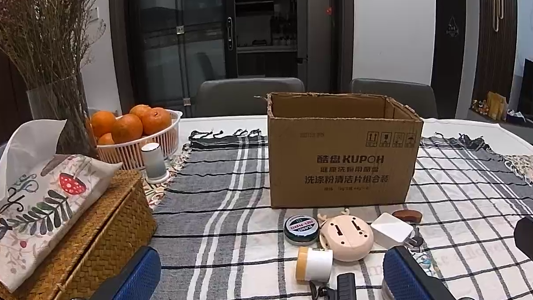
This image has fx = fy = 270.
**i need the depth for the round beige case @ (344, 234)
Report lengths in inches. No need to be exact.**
The round beige case @ (344, 234) sits about 13 inches away.

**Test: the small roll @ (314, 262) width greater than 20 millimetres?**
Yes

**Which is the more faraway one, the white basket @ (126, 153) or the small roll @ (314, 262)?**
The white basket is the farther one.

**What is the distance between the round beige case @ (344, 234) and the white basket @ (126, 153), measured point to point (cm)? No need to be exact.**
It's about 46 centimetres.

